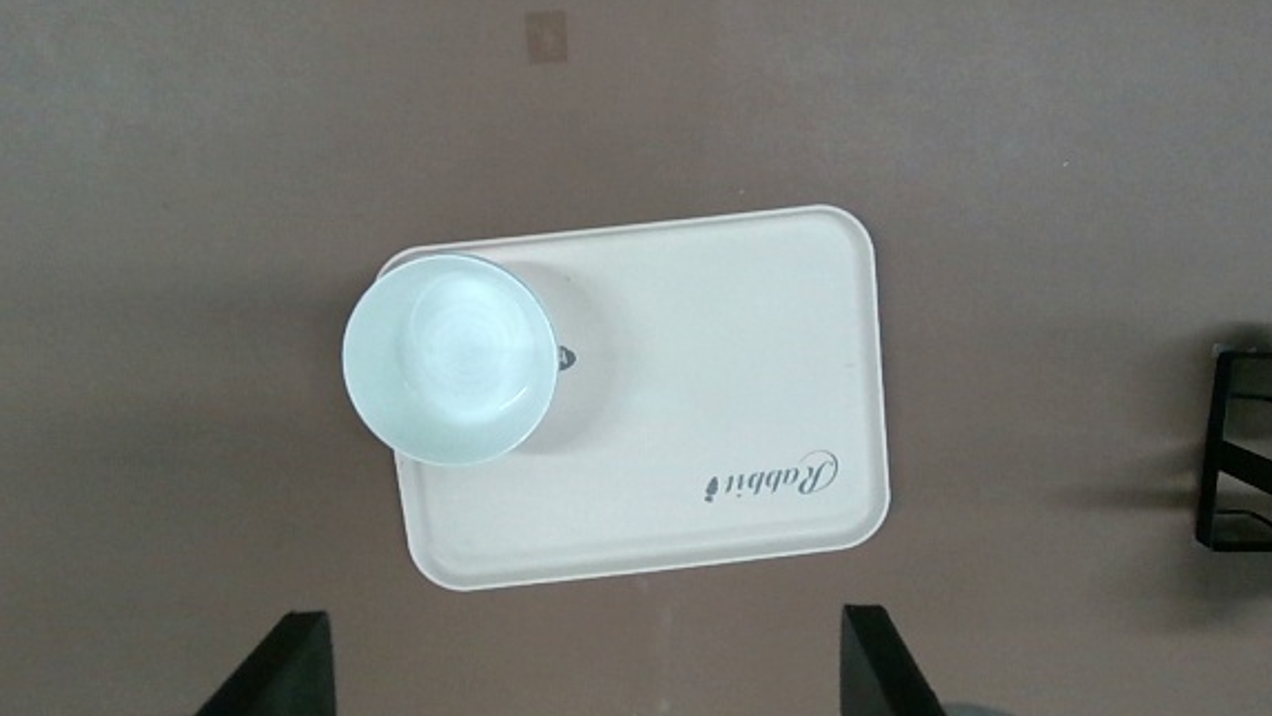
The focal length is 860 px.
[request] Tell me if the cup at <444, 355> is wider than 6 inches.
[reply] No.
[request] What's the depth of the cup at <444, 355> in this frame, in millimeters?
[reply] Depth: 516 millimeters.
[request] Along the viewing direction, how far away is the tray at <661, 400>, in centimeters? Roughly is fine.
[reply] Its depth is about 54 centimeters.
